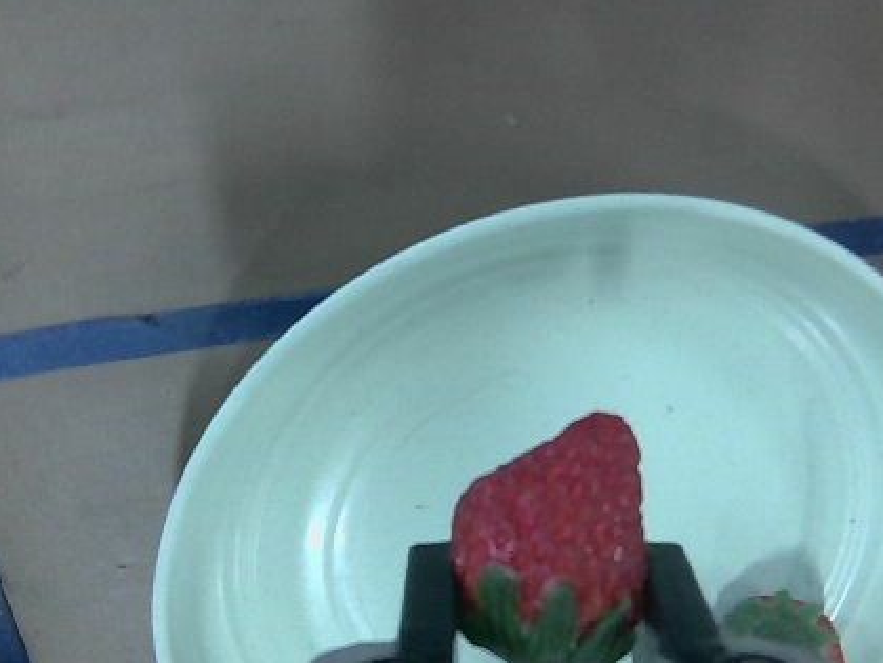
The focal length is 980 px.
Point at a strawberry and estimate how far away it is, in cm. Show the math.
Position in the image: (549, 531)
Edge pixels: (452, 554), (645, 543)
Size in pixels = √((645 − 452)² + (554 − 543)²) = 193 px
Actual size ≈ 2.9 cm
Depth = focal length × actual size ÷ size in pixels = 980 × 2.9 ÷ 193 = 14.7 cm
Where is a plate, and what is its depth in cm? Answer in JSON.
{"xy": [791, 400], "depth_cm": 23.7}
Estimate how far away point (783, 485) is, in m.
0.248
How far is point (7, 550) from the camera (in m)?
0.224
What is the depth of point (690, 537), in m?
0.250
